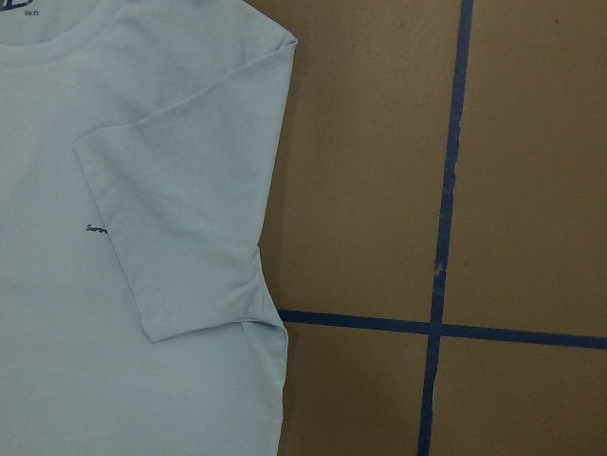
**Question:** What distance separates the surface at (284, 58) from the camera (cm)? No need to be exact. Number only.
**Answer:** 37

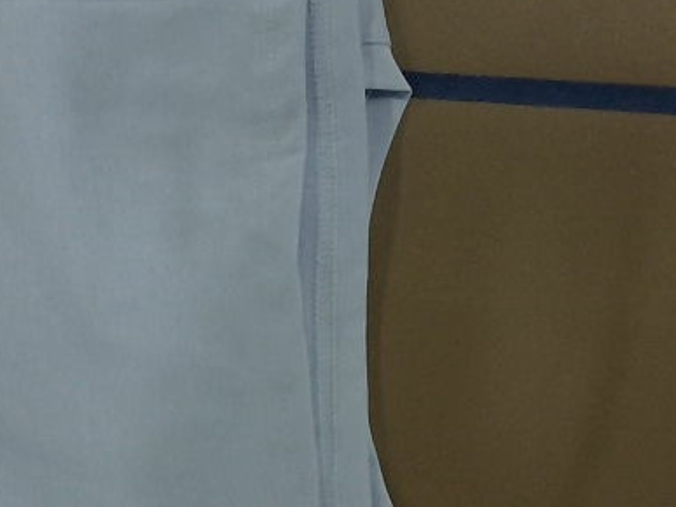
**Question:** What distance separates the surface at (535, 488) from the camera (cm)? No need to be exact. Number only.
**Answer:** 29

